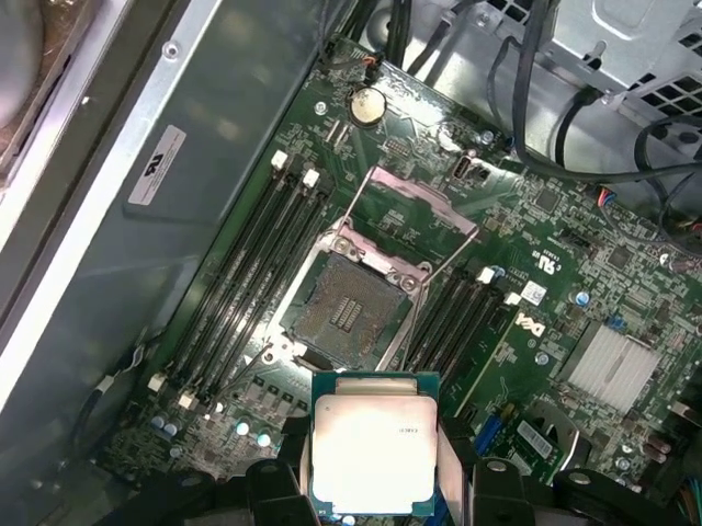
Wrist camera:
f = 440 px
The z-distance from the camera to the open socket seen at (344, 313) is 268 millimetres.
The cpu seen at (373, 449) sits 145 millimetres from the camera.
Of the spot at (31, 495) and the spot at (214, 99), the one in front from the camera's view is the spot at (214, 99).
